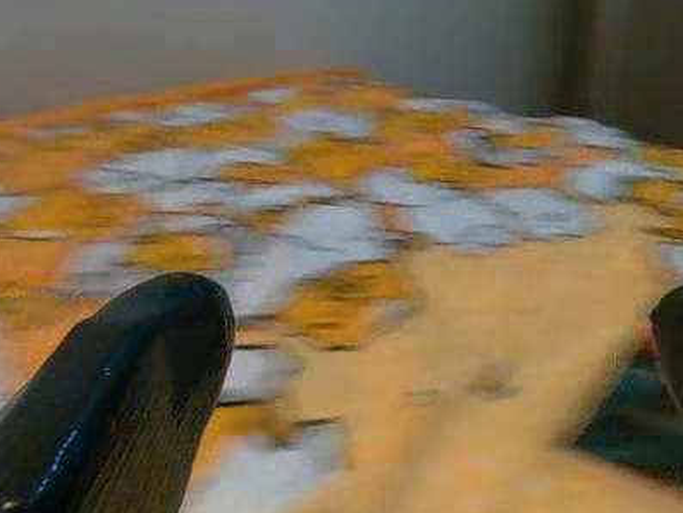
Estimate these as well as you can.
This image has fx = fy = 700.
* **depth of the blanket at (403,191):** 762 millimetres.
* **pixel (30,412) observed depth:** 67 millimetres.
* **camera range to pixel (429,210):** 705 millimetres.
